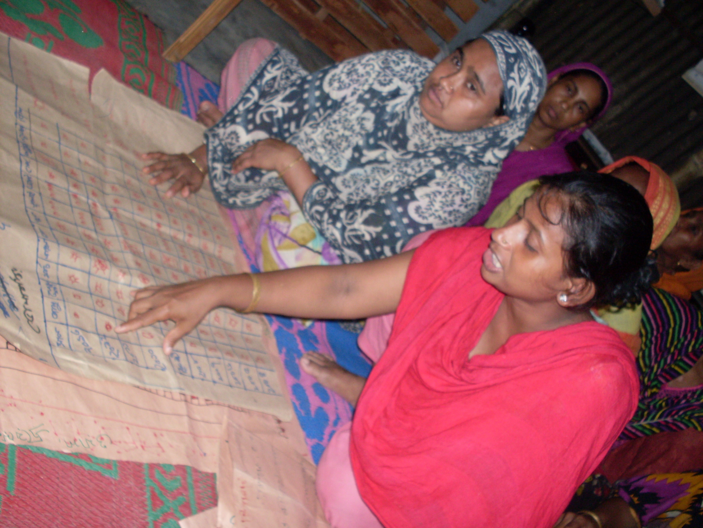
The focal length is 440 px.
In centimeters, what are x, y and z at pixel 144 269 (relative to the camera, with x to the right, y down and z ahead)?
(-51, 1, 108)

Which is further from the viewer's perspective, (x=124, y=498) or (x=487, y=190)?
(x=487, y=190)

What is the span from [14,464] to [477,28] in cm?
376

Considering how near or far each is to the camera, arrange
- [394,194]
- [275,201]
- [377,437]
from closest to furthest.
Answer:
[377,437] → [394,194] → [275,201]

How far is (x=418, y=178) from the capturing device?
1.39 m

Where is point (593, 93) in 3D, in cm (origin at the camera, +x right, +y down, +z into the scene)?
(119, -84, 217)

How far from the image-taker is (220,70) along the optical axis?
2031mm

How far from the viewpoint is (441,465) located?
103 centimetres

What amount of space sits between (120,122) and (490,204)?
1.46m

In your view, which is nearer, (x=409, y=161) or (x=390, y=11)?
(x=409, y=161)

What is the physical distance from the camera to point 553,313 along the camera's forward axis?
3.46 feet

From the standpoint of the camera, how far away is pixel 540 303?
104 cm

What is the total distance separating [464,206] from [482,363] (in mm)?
525

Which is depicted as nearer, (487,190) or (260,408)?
(260,408)

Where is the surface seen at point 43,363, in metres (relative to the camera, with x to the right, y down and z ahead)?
(-0.55, 0.18, 0.78)

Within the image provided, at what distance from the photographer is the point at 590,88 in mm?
2170

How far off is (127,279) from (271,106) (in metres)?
0.82

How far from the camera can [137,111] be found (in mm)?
1399

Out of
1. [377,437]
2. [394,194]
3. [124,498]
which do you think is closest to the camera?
[124,498]

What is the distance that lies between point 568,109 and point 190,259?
76.4 inches

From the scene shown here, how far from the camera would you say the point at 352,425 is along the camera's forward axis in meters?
1.20

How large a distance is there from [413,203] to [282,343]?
61 cm

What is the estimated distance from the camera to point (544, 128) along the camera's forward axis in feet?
7.32
